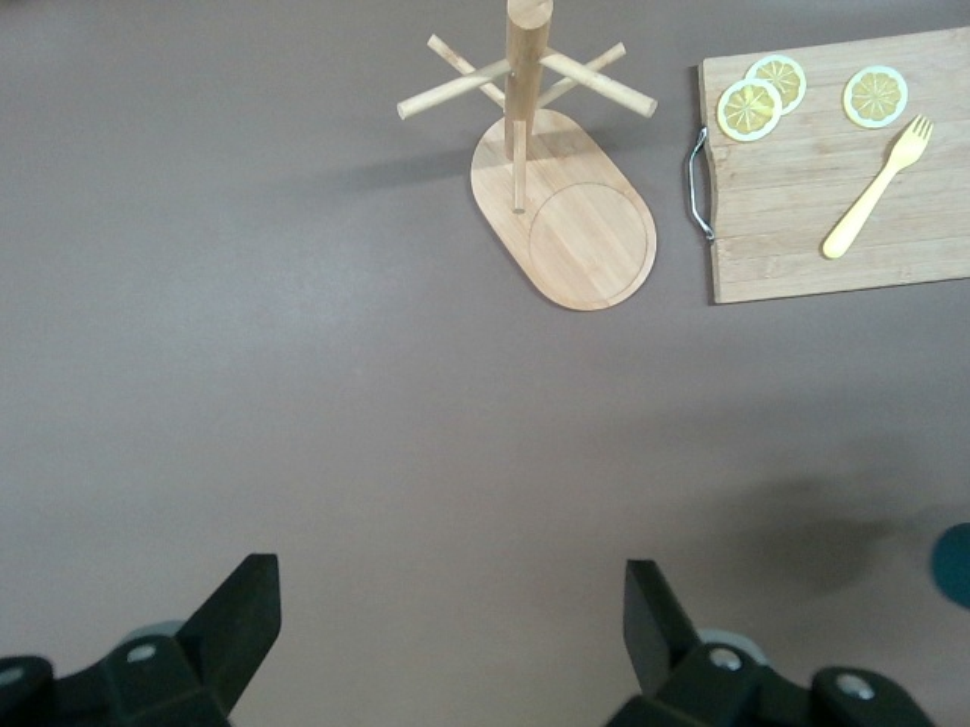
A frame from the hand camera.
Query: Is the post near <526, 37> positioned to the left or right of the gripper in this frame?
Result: right
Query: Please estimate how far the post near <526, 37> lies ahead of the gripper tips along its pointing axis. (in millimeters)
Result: roughly 175 millimetres
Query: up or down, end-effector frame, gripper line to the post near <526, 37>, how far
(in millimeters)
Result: up: 230 millimetres
